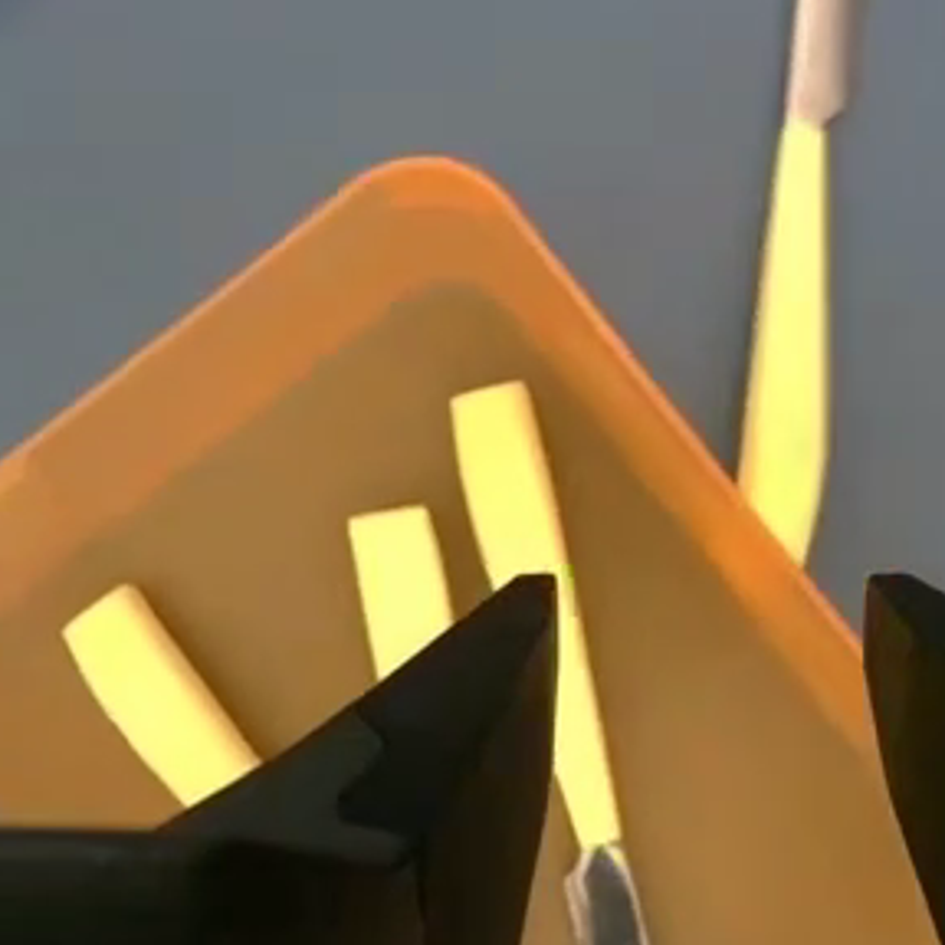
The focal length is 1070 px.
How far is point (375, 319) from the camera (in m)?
0.25
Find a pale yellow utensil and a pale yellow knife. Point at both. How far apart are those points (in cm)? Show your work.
Pale yellow utensil: at (146, 684), depth ~ 23.4 cm
Pale yellow knife: at (785, 372), depth ~ 25.1 cm
Gap across the image ~ 16.0 cm
Depth gap = 25.1 - 23.4 = 1.7 cm
Total distance = sqrt(gap across the image**2 + depth gap**2) = sqrt(16.0**2 + 1.7**2) = 16.1 cm
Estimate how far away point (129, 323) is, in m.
0.25
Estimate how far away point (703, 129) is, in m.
0.26
